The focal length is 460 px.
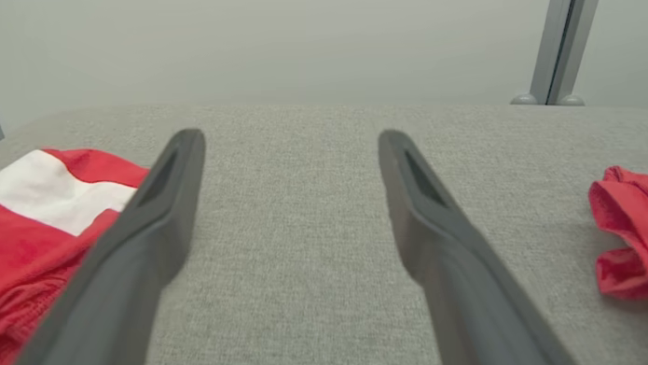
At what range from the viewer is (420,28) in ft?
2.169

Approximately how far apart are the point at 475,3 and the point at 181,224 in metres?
0.655

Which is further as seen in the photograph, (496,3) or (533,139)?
(496,3)

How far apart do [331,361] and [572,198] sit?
7.42 inches

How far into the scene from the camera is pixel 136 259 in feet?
0.245

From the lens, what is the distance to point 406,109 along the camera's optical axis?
16.64 inches

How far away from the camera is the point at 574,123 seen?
394mm

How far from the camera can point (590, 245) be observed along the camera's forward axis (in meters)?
0.265

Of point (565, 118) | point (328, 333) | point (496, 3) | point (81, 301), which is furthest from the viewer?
point (496, 3)

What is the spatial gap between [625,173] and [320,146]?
0.664 ft

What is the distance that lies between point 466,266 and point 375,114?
354mm

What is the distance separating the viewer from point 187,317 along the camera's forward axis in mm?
236

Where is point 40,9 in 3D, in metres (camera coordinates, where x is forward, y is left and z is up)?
(0.689, 0.461, 0.277)

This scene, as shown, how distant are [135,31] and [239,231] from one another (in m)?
0.556

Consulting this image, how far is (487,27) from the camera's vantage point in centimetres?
65.4

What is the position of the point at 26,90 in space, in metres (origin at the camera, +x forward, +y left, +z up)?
(0.784, 0.536, 0.163)

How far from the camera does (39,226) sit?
0.241 meters

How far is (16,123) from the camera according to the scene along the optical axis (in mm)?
827

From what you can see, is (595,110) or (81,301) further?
(595,110)

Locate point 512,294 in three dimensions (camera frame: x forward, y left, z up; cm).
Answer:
(6.9, -2.7, -1.6)

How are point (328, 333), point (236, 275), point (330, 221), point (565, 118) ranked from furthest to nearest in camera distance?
1. point (565, 118)
2. point (330, 221)
3. point (236, 275)
4. point (328, 333)

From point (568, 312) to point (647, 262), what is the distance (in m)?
0.043

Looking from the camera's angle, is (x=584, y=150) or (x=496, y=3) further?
(x=496, y=3)
